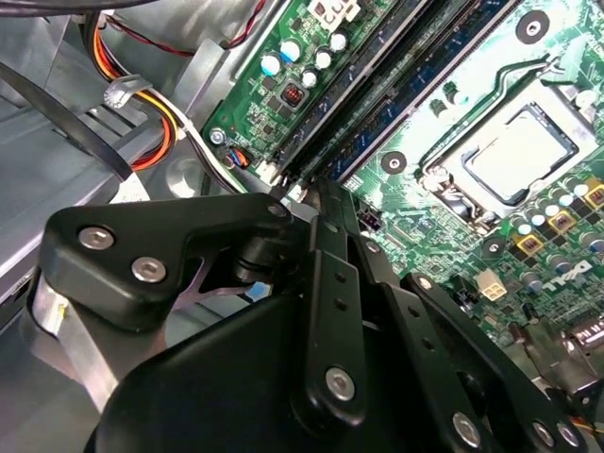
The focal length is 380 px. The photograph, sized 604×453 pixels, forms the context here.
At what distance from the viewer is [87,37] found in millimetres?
128

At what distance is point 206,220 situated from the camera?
0.316 feet

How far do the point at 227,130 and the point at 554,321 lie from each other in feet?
0.73

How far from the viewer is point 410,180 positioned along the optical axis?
0.18 m

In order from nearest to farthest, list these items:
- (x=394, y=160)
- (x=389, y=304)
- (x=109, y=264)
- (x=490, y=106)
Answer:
1. (x=109, y=264)
2. (x=389, y=304)
3. (x=490, y=106)
4. (x=394, y=160)

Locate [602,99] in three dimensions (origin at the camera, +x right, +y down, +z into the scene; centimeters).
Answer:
(12.8, -5.3, 15.7)

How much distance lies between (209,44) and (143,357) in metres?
0.14

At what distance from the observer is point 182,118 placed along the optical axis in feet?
0.54

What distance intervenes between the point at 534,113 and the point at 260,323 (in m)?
0.15

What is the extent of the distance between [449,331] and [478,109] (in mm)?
104

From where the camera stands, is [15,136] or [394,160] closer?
[15,136]

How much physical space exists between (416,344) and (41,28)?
144 millimetres

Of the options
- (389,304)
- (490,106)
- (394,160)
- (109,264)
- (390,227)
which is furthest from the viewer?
(390,227)

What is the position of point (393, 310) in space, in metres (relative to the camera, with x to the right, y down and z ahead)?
(0.023, 0.022, 0.094)

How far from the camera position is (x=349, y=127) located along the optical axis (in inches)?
6.58

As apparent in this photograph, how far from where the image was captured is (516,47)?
0.488 ft

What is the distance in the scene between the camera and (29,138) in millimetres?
112

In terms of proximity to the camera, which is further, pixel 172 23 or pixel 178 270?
pixel 172 23

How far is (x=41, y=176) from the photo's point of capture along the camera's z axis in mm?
104

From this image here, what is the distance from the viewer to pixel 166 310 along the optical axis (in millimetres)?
75

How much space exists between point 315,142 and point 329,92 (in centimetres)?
2.5

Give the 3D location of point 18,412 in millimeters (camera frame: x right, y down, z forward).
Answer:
(-121, 81, 158)
